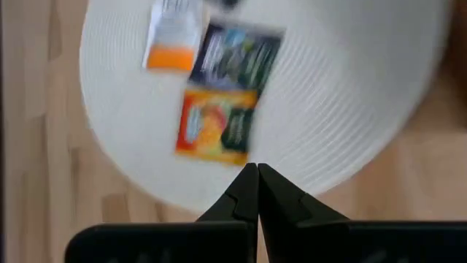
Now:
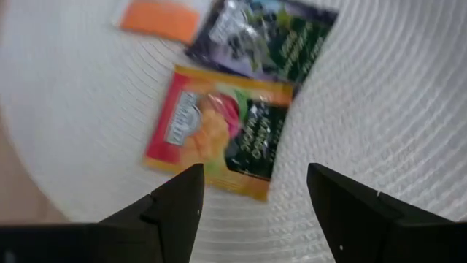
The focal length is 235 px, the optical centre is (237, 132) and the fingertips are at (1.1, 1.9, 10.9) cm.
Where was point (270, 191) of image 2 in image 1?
[248, 160]
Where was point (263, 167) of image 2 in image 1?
[241, 147]
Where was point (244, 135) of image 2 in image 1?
[230, 128]
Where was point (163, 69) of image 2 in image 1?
[177, 92]
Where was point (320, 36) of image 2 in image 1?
[272, 55]
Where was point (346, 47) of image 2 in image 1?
[290, 59]
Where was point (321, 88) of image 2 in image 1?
[275, 90]
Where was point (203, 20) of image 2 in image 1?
[197, 56]
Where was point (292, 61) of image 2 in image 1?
[254, 74]
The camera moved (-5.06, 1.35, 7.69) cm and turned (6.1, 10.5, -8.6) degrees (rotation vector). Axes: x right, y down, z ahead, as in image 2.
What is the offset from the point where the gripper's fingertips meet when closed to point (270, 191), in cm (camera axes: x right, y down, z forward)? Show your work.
Same point in image 1: (248, 160)
Lens distortion: small
With the camera's turn undone = (248, 160) rotated by (-6.1, -10.5, 8.6) degrees = (198, 184)
Parallax in x = 198 − 270 = -72 px
Pixels from centre = 198 − 237 = -39 px
Depth = (focal length × move right − pixels from centre × move ahead) / parallax = (235 × (-5.06) − (-39) × 7.69) / (-72) = (-1189.1 − (-299.91)) / (-72) = -889.19 / (-72) = 12.3 cm
Right of the camera = (x − centre x) × depth / focal length = (270 − 237) × 12.3 / 235 = 1.7 cm
Down from the camera = (y − centre y) × depth / focal length = (191 − 132) × 12.3 / 235 = 3.1 cm
Offset = (right, down, depth) − fingertips = (1.7, 3.1, 12.3) − (1.1, 1.9, 10.9) = (0.6, 1.2, 1.4) cm
Is that point where the fingertips would close? maybe
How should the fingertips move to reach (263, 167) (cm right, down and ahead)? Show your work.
Same point in image 1: (241, 147)
Lens distortion: small
With the camera's turn undone = (241, 147) rotated by (-6.1, -10.5, 8.6) degrees = (193, 170)
Parallax in x = 193 − 263 = -70 px
Pixels from centre = 193 − 237 = -44 px
Depth = (focal length × move right − pixels from centre × move ahead) / parallax = (235 × (-5.06) − (-44) × 7.69) / (-70) = (-1189.1 − (-338.36)) / (-70) = -850.74 / (-70) = 12.2 cm
Right of the camera = (x − centre x) × depth / focal length = (263 − 237) × 12.2 / 235 = 1.3 cm
Down from the camera = (y − centre y) × depth / focal length = (167 − 132) × 12.2 / 235 = 1.8 cm
Offset = (right, down, depth) − fingertips = (1.3, 1.8, 12.2) − (1.1, 1.9, 10.9) = (0.2, -0.1, 1.3) cm
Is that point where the fingertips would close? maybe
